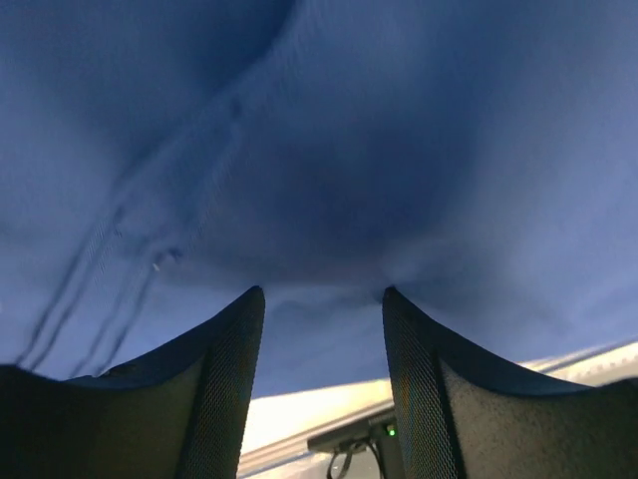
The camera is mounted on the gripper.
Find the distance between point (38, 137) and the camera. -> 0.102 meters
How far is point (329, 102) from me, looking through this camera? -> 0.105 meters
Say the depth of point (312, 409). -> 0.341 meters
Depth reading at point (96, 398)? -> 0.045 meters
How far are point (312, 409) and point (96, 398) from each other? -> 0.323 meters
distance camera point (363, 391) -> 0.326 meters
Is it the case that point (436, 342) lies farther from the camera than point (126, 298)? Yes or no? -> No
